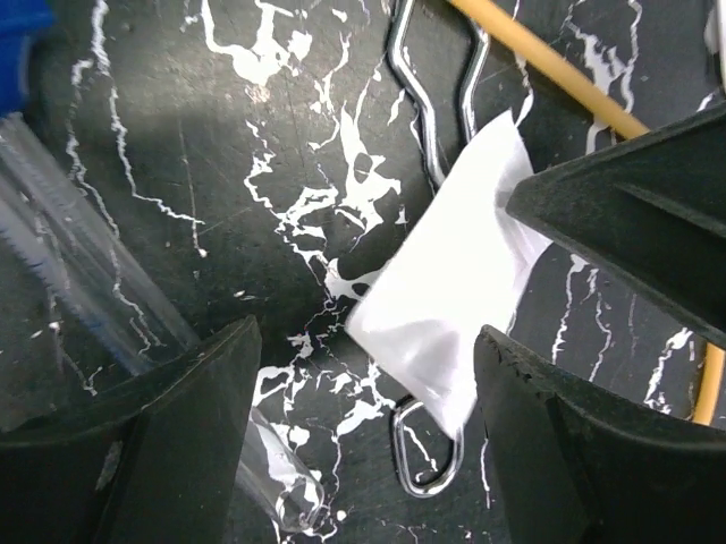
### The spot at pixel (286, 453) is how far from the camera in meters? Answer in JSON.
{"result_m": 0.181}

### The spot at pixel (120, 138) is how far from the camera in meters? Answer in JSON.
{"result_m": 0.139}

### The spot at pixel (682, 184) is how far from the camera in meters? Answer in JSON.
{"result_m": 0.125}

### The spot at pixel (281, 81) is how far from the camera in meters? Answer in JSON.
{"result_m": 0.149}

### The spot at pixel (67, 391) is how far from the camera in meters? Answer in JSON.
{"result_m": 0.152}

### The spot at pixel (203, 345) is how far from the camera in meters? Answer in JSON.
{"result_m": 0.125}

